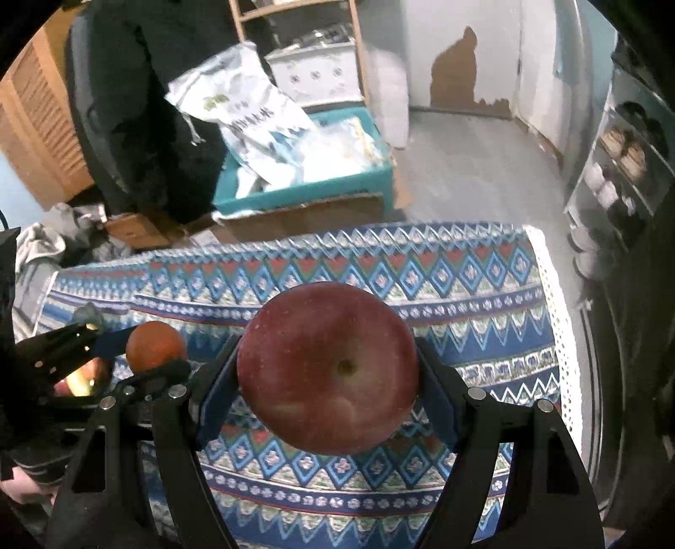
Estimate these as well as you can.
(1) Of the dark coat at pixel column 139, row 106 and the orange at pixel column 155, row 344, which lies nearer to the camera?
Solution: the orange
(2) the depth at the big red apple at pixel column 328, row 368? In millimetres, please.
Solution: 82 mm
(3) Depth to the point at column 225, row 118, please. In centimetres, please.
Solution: 41.5 cm
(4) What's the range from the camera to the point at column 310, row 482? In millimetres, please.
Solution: 195 mm
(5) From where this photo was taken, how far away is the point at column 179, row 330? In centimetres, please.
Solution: 30.8 cm
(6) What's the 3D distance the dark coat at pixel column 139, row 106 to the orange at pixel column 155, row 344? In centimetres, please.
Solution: 56.6 cm
